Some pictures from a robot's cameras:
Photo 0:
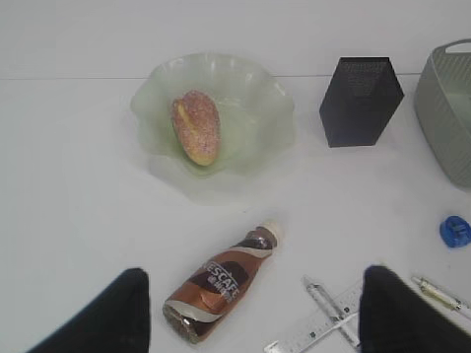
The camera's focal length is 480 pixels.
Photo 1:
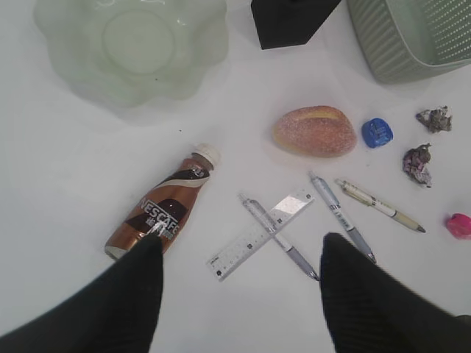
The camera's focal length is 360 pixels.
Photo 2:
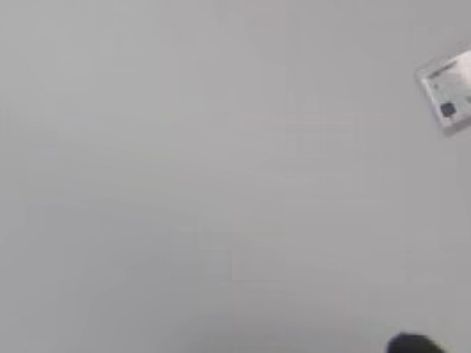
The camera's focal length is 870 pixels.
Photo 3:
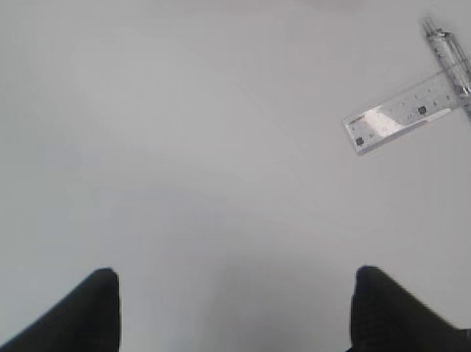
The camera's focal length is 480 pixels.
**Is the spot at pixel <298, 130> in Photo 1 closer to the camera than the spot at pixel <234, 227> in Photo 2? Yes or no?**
No

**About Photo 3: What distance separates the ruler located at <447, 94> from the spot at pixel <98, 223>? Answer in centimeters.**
Around 27.0 centimeters

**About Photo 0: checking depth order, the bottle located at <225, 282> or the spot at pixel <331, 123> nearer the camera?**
The bottle located at <225, 282>

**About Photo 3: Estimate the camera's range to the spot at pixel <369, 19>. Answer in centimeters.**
Around 35.5 centimeters

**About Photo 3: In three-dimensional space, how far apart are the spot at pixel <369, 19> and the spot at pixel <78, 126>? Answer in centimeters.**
Around 22.3 centimeters

